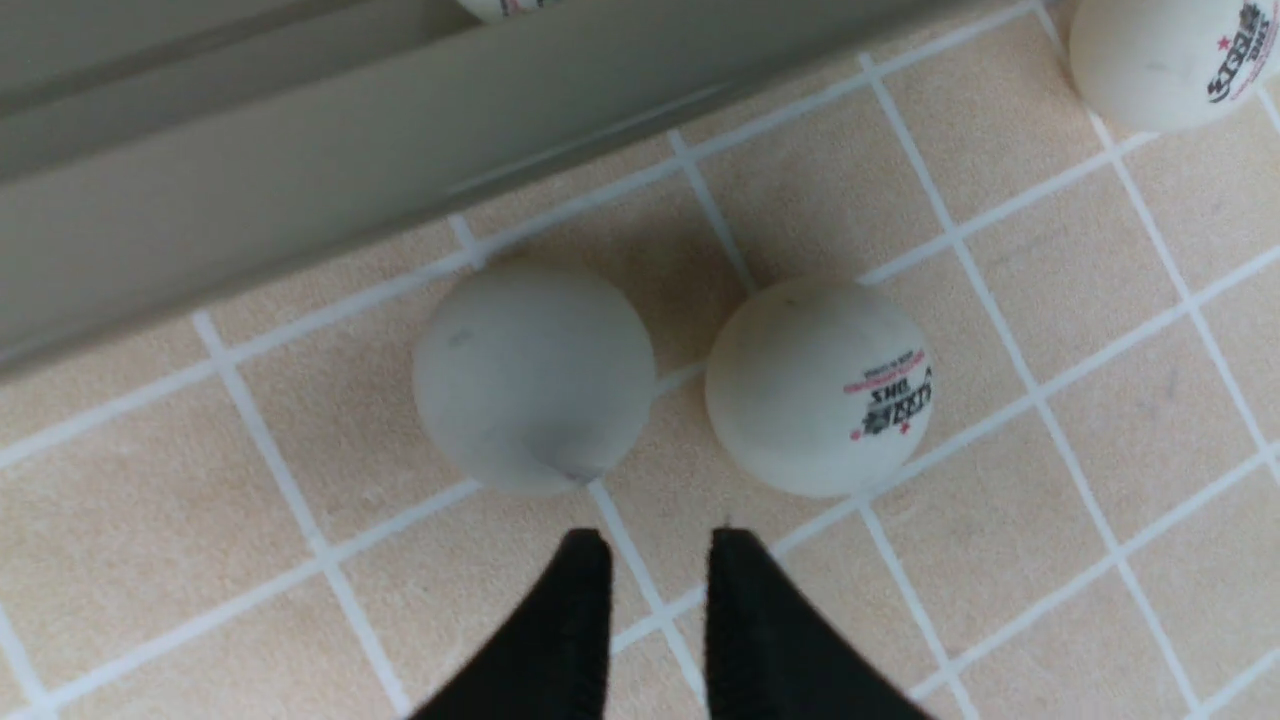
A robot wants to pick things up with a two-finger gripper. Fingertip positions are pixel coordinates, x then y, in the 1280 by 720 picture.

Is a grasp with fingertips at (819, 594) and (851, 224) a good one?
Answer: Yes

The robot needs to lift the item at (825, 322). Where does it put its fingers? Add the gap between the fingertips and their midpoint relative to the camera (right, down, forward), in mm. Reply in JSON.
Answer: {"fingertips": [[743, 244], [817, 551]], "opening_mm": 61, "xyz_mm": [26, 5, 173]}

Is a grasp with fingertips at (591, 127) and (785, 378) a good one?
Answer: No

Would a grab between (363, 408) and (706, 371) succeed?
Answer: No

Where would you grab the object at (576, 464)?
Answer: [[413, 255], [627, 518]]

